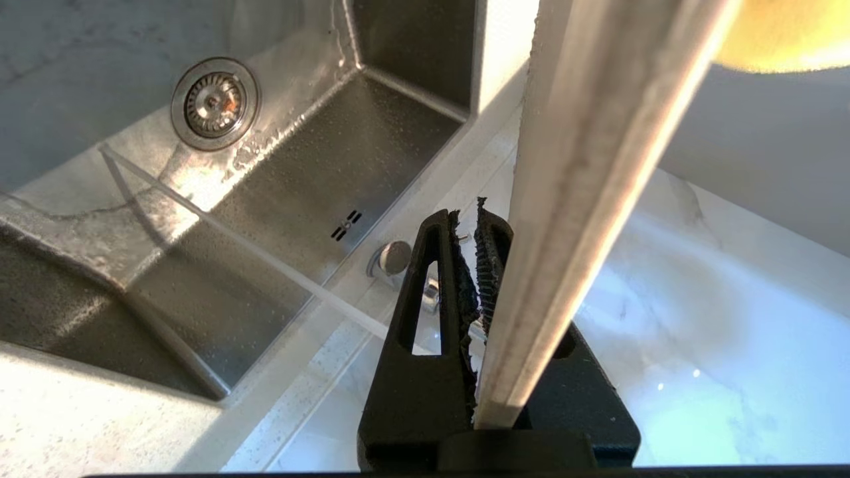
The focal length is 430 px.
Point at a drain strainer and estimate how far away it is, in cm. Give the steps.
Location: (216, 95)
Endpoints: (173, 124), (255, 83)
Size in the image = sqrt((255 - 173)^2 + (124 - 83)^2) = 92 px
Actual size ≈ 11.2 cm
Depth = focal length * actual size / size in the image = 430 * 11.2 / 92 = 52.3 cm
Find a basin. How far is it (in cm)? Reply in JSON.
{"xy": [137, 296], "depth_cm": 51.5}
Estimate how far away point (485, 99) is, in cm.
63.1
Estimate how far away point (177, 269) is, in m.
0.54
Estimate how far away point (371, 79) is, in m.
0.68
